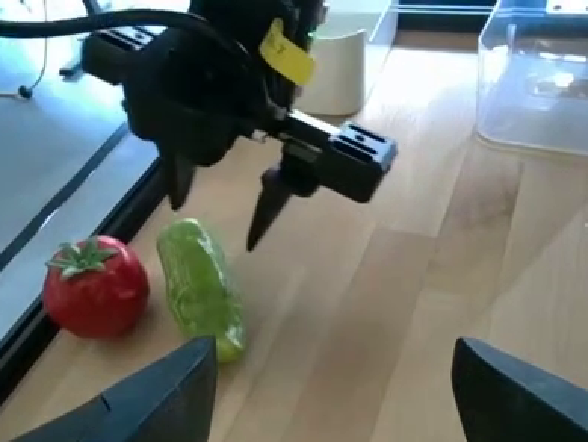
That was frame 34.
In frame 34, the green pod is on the left.
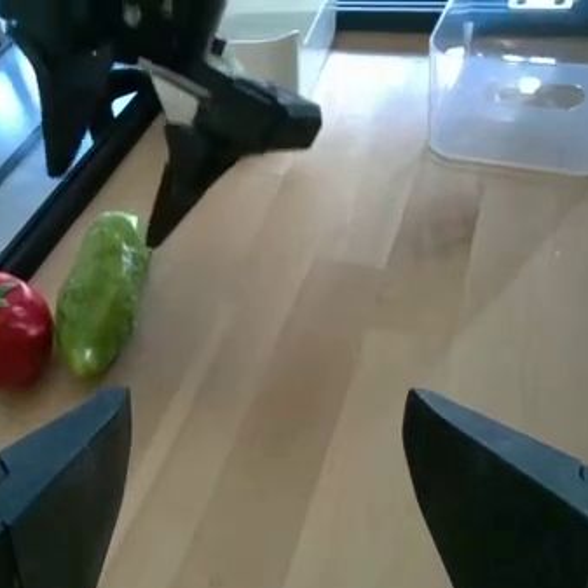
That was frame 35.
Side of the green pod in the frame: left.
